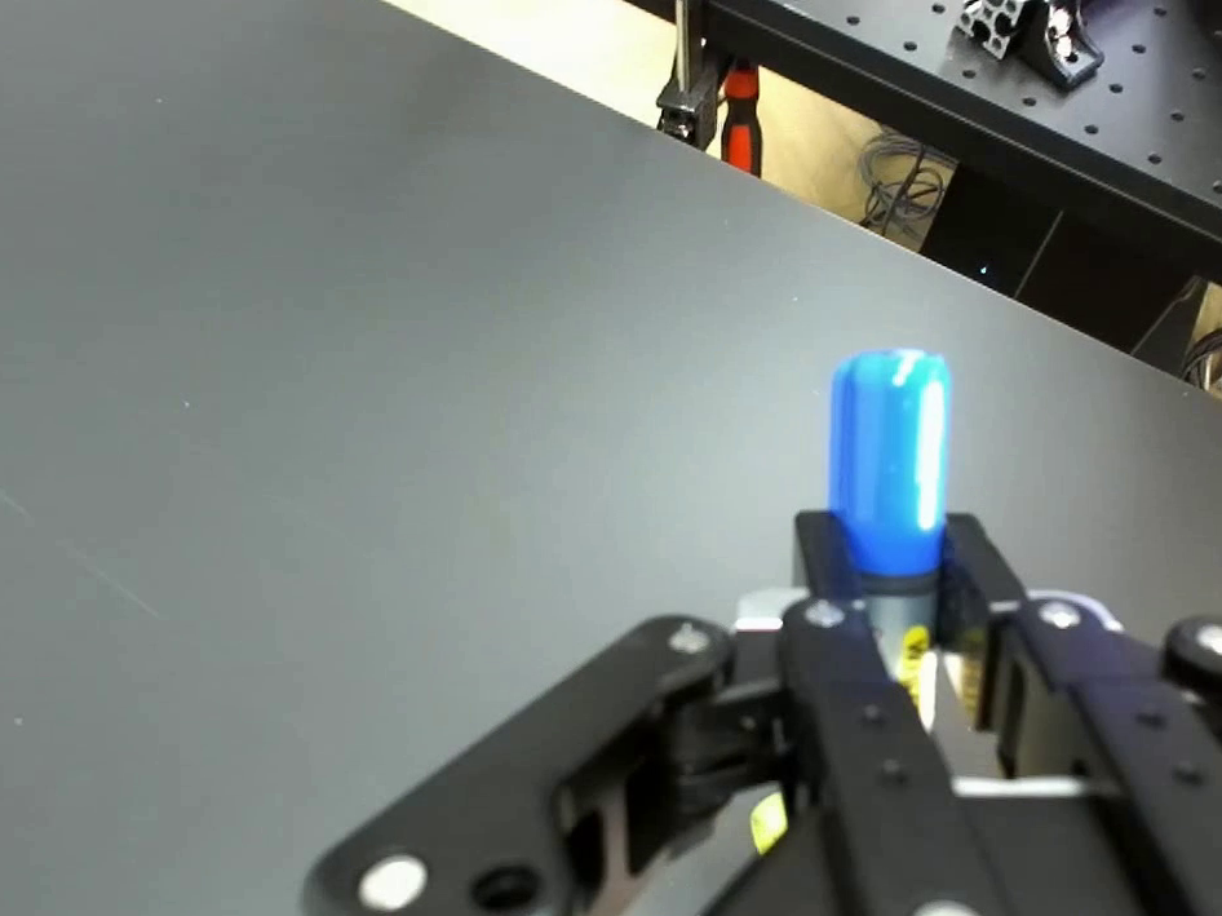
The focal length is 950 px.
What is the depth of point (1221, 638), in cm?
12.0
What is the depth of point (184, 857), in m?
0.319
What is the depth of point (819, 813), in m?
0.091
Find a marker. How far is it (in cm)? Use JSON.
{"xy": [891, 385], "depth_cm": 15.7}
